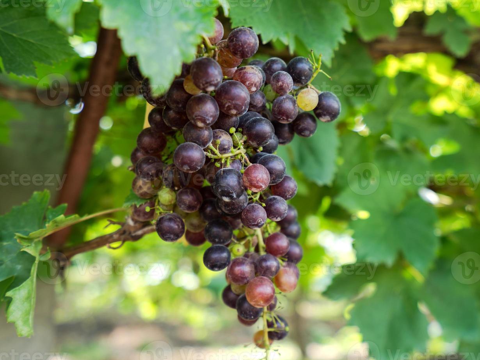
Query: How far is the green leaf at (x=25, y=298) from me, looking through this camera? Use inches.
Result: approximately 10.9 inches
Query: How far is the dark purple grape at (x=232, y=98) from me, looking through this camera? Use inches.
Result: approximately 9.9 inches
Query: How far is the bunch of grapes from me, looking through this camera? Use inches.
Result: approximately 10.3 inches
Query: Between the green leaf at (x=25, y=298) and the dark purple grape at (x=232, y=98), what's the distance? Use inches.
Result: approximately 6.1 inches
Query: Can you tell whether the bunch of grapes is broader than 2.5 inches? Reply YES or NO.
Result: YES
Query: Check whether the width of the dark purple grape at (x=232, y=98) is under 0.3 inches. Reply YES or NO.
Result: NO
